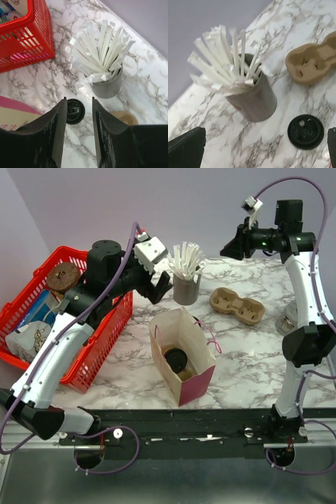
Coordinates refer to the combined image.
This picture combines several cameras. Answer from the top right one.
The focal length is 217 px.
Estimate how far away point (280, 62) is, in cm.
64.3
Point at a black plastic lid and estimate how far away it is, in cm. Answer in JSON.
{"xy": [305, 131], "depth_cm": 52.2}
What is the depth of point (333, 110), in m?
0.548
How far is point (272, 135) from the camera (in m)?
0.553
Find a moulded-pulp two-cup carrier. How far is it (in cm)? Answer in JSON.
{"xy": [329, 54], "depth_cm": 54.9}
